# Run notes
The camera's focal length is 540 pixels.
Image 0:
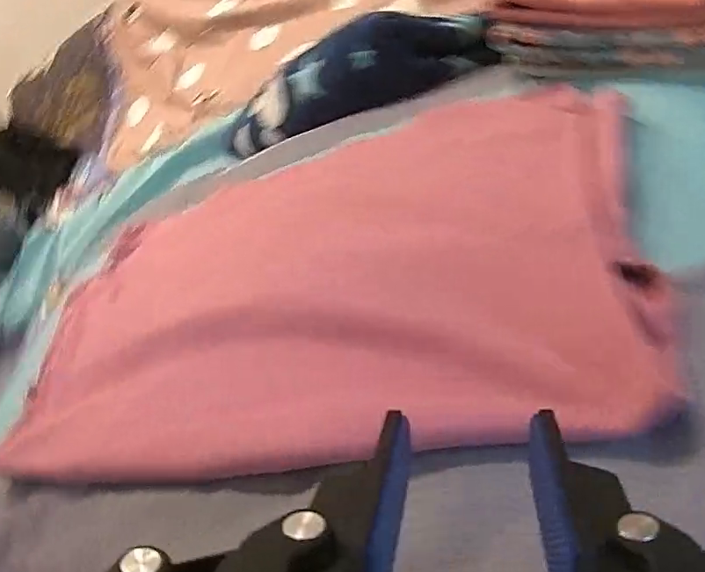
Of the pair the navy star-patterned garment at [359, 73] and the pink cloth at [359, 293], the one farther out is the navy star-patterned garment.
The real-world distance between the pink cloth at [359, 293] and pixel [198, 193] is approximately 33.1 cm.
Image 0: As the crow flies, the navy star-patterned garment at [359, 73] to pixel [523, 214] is 29.9 cm.
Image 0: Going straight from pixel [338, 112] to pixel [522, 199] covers 32.0 cm.
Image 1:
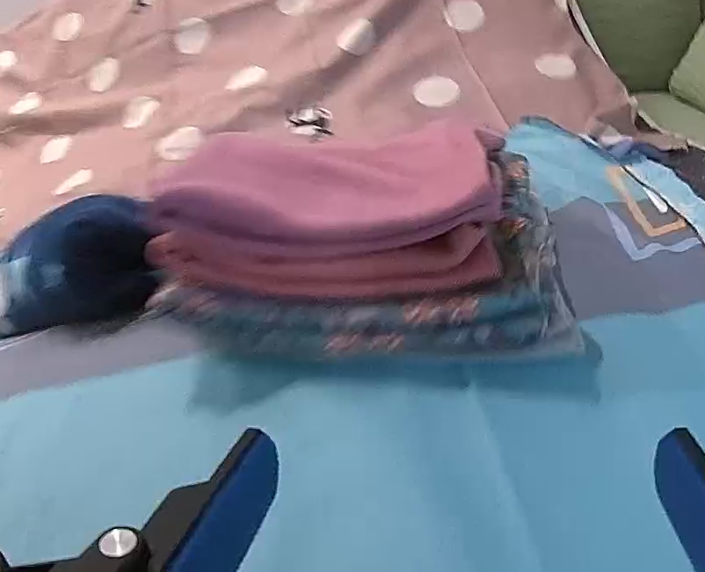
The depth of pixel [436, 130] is 32.6 cm.
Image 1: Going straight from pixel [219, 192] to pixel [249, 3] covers 79.6 cm.
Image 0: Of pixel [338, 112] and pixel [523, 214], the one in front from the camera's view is pixel [523, 214].
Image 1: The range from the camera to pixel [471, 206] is 26.4 cm.
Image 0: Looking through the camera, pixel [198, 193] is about 53.4 cm away.
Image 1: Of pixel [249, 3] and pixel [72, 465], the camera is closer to pixel [72, 465].
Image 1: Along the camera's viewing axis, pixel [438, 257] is 27.2 cm out.
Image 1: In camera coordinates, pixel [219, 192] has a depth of 27.9 cm.
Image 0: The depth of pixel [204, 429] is 23.7 cm.
